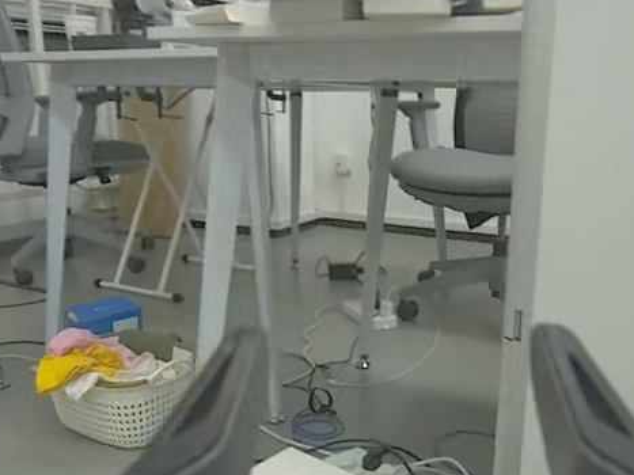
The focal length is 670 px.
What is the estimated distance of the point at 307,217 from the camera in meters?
3.263

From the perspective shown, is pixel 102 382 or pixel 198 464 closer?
pixel 198 464

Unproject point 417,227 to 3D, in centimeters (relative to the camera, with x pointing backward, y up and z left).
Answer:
(-320.3, 4.9, -49.1)

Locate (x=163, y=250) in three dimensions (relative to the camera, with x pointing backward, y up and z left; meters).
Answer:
(-2.644, -0.054, 0.594)

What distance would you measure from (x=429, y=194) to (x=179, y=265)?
1.159m

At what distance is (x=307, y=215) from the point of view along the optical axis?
325.6 cm

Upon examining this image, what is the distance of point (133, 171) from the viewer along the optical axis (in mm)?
2768

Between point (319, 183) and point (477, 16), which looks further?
point (319, 183)

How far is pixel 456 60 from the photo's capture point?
81.6 cm

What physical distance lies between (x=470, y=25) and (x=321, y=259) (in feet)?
6.610

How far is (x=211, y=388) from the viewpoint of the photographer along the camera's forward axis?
0.302 ft

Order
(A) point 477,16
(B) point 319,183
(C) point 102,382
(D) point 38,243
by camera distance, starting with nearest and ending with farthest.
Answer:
(A) point 477,16, (C) point 102,382, (D) point 38,243, (B) point 319,183

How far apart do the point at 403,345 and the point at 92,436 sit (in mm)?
888

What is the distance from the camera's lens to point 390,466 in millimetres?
1139

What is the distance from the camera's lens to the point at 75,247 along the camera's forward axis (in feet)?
9.754

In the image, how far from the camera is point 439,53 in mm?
825

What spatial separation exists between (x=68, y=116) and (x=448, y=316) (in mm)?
1234

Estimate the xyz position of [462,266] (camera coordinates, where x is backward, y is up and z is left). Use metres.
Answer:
(-2.234, -0.099, -0.498)

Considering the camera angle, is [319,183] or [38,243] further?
[319,183]

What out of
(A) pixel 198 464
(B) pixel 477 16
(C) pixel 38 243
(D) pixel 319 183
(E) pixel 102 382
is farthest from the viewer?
(D) pixel 319 183

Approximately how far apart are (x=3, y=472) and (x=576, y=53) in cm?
123.0

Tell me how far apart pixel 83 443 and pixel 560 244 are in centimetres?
110.1

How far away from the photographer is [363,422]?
4.639 feet
